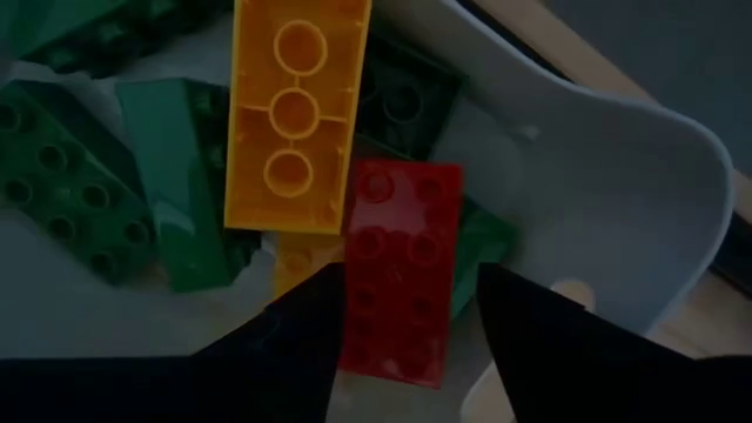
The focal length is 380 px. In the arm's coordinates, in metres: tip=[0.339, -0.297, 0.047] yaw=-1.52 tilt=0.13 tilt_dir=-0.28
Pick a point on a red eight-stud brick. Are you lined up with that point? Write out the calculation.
Red eight-stud brick: at (398, 213)
Spot straight below the gripper: (417, 278)
Offset right in the picture: about -0.005 m
Offset up in the picture: about 0.019 m
Picture right, in the arm's axes = (cos(yaw), sin(yaw)) = (cos(-1.52), sin(-1.52)) = (0.051, -0.999)
Picture up, in the arm's axes = (-sin(yaw), cos(yaw)) = (0.999, 0.051)
Move = offset right * picture right + offset up * picture up = -0.005 * (0.051, -0.999) + 0.019 * (0.999, 0.051) = (0.019, 0.006) m
Target = tip + move = (0.339, -0.297) + (0.019, 0.006) = (0.358, -0.291) m
Distance to move = sqrt(0.019^2 + 0.006^2) = 0.01992 m
Lined up (within 0.02 m)? 0.01992 < 0.02, so yes
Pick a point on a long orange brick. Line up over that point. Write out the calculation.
Long orange brick: at (293, 107)
Spot straight below the gripper: (417, 278)
Offset right in the picture: about -0.034 m
Offset up in the picture: about 0.048 m
Picture right, in the arm's axes = (cos(yaw), sin(yaw)) = (cos(-1.52), sin(-1.52)) = (0.051, -0.999)
Picture up, in the arm's axes = (-sin(yaw), cos(yaw)) = (0.999, 0.051)
Move = offset right * picture right + offset up * picture up = -0.034 * (0.051, -0.999) + 0.048 * (0.999, 0.051) = (0.046, 0.036) m
Target = tip + move = (0.339, -0.297) + (0.046, 0.036) = (0.385, -0.261) m
Distance to move = sqrt(0.046^2 + 0.036^2) = 0.058 m
Lined up before moving (within 0.02 m)? 0.058 >= 0.02, so no
